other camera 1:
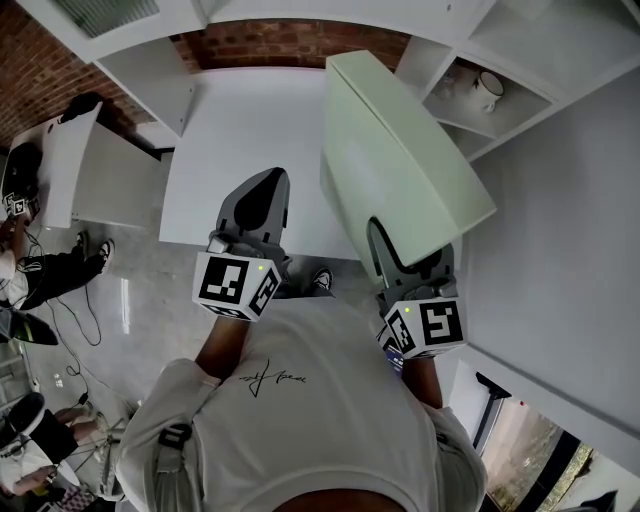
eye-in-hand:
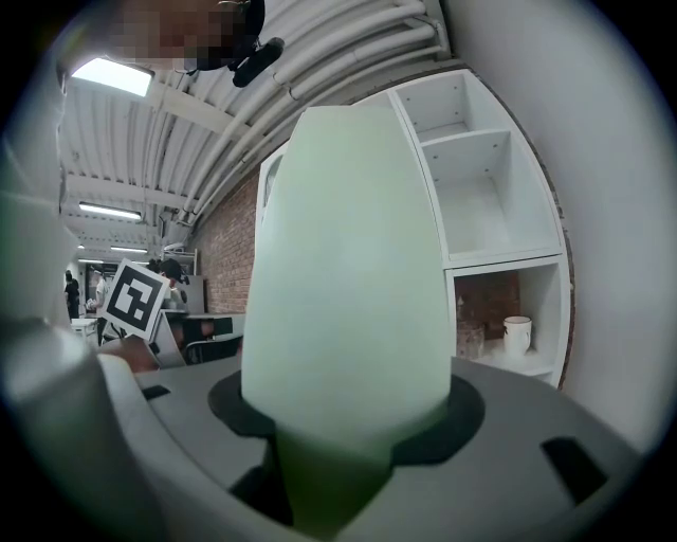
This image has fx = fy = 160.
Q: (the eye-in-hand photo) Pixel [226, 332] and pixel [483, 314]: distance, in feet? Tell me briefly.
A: In the real scene, pixel [226, 332] and pixel [483, 314] are separated by 2.5 feet, point to point.
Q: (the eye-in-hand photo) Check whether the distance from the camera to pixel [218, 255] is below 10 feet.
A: yes
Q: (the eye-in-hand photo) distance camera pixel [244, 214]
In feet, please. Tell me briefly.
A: Relative to the camera, pixel [244, 214] sits at a depth of 4.6 feet.
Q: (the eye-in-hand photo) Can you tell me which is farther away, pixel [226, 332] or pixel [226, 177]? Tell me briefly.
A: Seen from the camera, of pixel [226, 332] and pixel [226, 177] the further one is pixel [226, 177].
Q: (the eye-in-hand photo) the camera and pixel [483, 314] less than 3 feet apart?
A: yes
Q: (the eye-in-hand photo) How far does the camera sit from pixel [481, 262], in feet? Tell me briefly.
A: In camera coordinates, pixel [481, 262] has a depth of 0.9 feet.
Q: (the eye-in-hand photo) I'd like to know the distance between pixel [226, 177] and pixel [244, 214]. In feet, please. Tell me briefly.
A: The distance separating pixel [226, 177] and pixel [244, 214] is roughly 2.0 feet.
